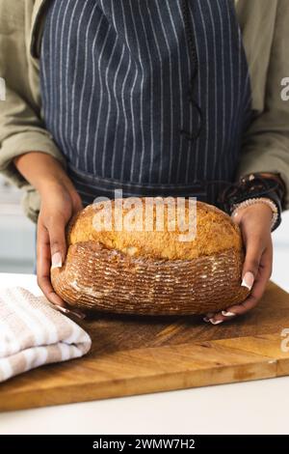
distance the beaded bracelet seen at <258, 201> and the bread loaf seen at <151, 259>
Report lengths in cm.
Roughly 23.4 cm.
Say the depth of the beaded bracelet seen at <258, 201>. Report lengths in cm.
Depth: 147.6 cm.
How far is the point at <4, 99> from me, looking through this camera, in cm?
160.0 cm or so.
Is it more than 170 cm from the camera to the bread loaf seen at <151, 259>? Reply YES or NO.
NO
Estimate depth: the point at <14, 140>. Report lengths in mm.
Estimated at 1556 mm.
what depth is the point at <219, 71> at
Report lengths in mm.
1514 mm, roughly.
